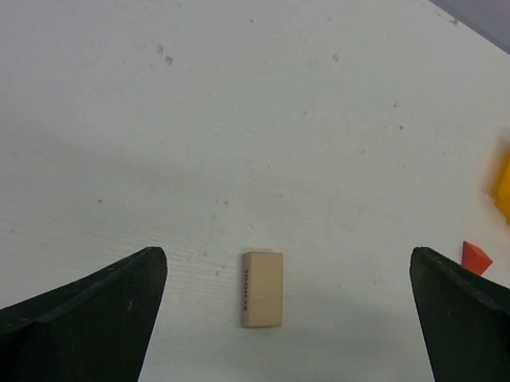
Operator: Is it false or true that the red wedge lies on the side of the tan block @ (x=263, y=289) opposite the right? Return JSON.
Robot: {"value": "false"}
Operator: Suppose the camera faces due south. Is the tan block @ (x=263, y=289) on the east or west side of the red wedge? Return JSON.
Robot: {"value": "east"}
